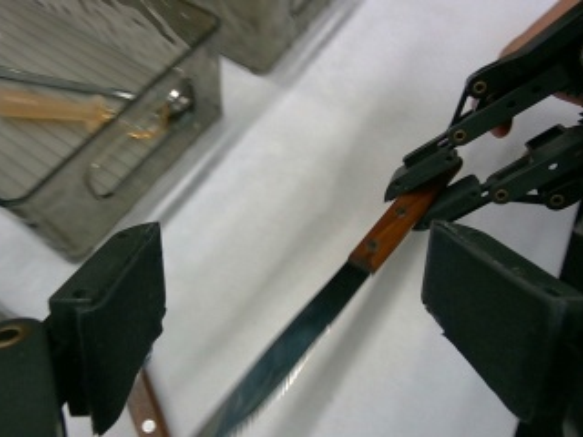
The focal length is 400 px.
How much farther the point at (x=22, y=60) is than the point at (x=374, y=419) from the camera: 8.5 cm.
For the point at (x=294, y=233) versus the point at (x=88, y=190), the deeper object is the point at (x=294, y=233).
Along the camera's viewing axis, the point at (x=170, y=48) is 26.8 cm out.
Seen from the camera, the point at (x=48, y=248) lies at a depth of 23.0 cm.
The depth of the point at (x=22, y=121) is 26.7 cm.
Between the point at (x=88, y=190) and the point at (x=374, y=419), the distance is 19.0 cm.
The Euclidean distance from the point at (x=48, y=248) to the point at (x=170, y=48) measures 15.5 cm.
